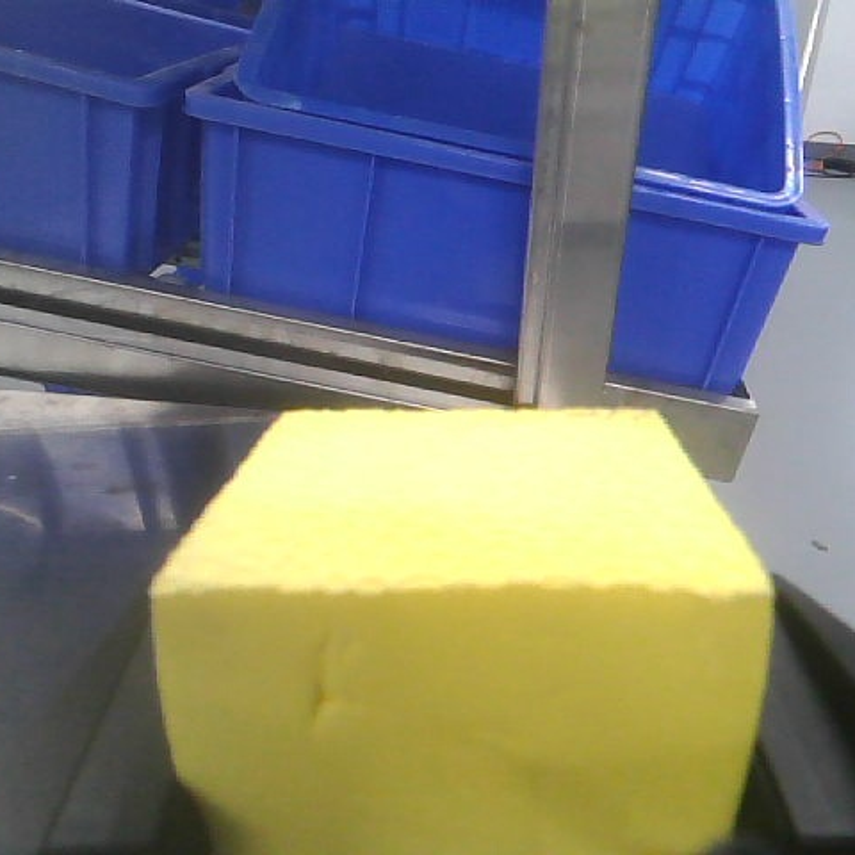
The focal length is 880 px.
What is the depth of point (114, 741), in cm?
8.5
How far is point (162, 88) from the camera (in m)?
0.606
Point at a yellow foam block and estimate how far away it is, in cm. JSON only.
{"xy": [455, 633], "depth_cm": 7.6}
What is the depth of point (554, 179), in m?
0.538
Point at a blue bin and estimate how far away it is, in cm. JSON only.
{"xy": [43, 134], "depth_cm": 62.1}
